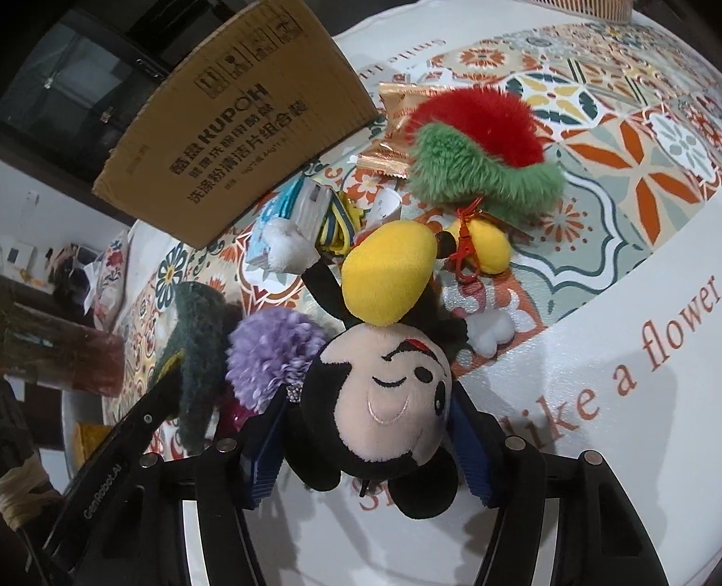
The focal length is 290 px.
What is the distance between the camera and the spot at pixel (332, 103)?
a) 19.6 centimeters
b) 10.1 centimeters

a

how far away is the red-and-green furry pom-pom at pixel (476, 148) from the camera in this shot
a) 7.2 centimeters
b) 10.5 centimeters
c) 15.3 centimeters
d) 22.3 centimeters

b

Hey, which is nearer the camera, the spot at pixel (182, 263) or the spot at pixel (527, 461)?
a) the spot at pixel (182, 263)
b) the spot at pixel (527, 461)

b

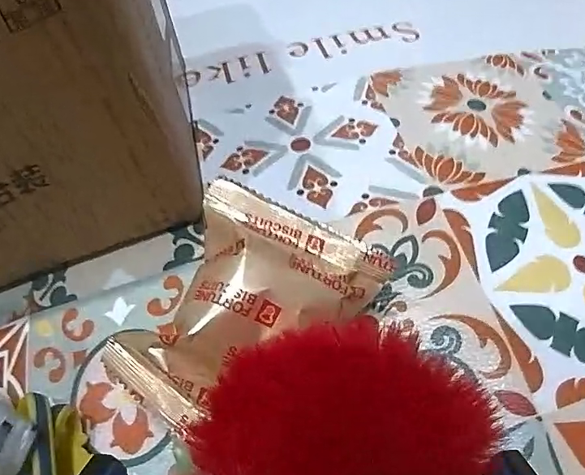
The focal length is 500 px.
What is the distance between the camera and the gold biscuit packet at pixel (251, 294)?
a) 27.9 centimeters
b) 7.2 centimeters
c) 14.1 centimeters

c

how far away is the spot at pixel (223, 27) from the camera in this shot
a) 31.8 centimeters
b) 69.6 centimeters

a

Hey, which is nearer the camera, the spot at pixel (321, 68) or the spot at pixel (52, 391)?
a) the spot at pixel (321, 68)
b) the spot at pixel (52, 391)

b

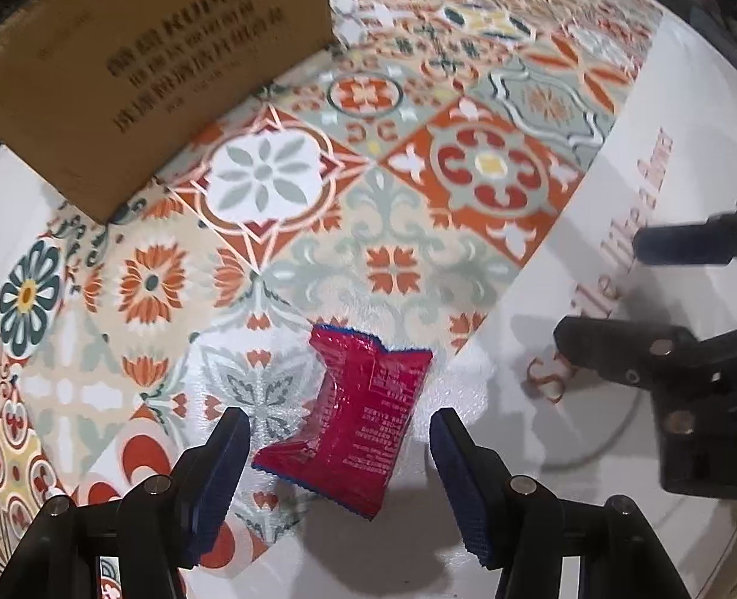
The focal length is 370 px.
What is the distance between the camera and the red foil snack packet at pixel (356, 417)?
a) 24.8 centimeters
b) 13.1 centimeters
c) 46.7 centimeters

b

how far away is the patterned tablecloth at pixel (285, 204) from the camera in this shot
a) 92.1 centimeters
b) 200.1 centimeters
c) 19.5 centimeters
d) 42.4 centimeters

c

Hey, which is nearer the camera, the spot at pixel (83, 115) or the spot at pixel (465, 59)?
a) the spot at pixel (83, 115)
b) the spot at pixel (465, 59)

a

